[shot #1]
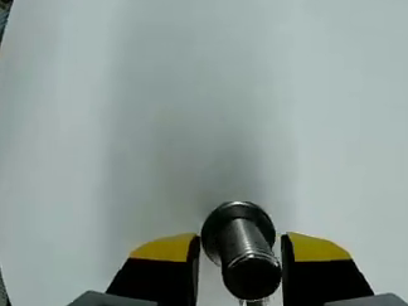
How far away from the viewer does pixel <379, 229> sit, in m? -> Pixel <379, 229> sits about 0.14 meters away.
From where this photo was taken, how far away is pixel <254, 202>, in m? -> 0.14 meters or so.
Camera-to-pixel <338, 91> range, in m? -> That's 0.14 meters.
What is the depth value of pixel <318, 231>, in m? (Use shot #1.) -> I'd say 0.14 meters.
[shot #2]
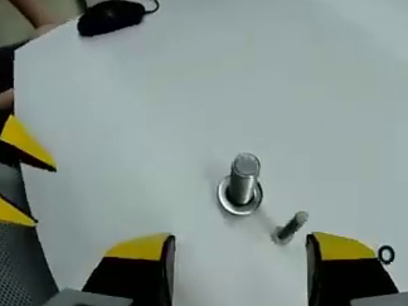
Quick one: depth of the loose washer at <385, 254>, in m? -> Looks like 0.19 meters.
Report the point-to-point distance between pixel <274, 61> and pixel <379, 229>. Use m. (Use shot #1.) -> Roughly 0.13 meters.
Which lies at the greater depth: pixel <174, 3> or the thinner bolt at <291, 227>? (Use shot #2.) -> I think pixel <174, 3>.
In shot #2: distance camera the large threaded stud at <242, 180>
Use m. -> 0.18 meters from the camera.
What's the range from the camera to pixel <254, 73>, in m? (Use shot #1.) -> I'd say 0.14 meters.
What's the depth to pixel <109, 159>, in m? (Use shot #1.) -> It's about 0.15 meters away.
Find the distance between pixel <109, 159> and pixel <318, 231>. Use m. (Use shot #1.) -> About 0.13 meters.
